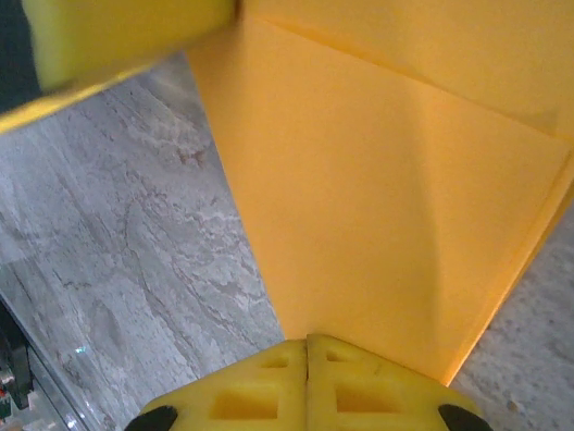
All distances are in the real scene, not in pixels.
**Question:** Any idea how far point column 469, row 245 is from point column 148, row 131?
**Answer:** 94 millimetres

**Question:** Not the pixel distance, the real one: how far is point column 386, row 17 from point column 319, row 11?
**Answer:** 13 millimetres

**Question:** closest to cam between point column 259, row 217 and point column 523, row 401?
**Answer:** point column 523, row 401

